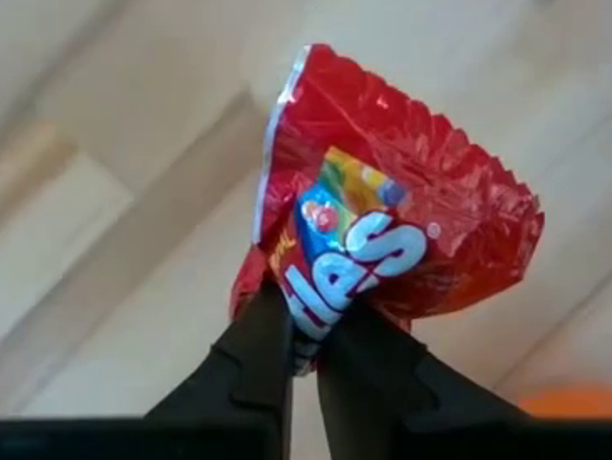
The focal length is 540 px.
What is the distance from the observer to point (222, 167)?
18.5 cm

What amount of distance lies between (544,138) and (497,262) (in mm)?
143

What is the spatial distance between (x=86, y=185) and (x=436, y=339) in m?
0.15

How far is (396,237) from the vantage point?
0.08 metres

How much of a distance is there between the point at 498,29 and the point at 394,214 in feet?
0.47

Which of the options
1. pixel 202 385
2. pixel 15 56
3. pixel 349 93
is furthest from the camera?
pixel 15 56

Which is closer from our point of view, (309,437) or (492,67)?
(492,67)

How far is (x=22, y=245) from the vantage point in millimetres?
175

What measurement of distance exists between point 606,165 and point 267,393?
20.7 cm

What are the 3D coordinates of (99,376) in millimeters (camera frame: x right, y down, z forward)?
(-76, 54, 195)

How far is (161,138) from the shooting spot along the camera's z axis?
0.18 meters

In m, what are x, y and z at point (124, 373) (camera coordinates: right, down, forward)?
(-0.067, 0.053, 0.197)

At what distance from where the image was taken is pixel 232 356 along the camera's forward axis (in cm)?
7.3

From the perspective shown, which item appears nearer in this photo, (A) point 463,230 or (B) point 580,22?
(A) point 463,230

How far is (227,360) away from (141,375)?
0.14m

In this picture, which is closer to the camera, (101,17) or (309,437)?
(101,17)

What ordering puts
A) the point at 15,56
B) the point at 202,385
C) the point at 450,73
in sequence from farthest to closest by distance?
the point at 450,73 → the point at 15,56 → the point at 202,385

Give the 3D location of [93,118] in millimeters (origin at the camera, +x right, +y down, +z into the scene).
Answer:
(-69, -36, 169)

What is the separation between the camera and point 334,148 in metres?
0.09

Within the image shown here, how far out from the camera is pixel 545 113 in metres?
0.21

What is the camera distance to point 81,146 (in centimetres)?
17.1

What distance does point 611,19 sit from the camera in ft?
0.68

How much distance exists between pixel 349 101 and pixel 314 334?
1.50 inches
